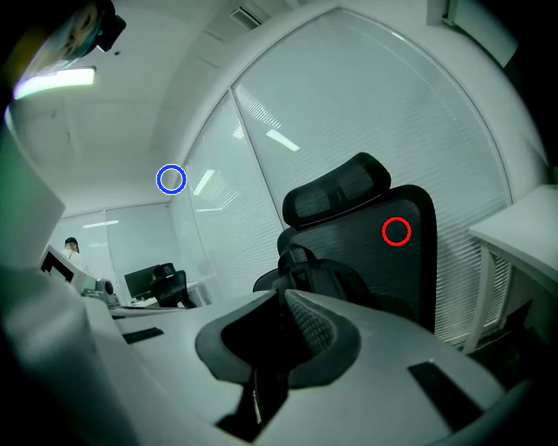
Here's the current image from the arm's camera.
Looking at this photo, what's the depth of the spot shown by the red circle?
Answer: Around 30.0 cm
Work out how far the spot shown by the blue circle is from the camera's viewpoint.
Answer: Around 192.6 cm
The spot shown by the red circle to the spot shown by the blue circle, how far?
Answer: Around 294.1 cm
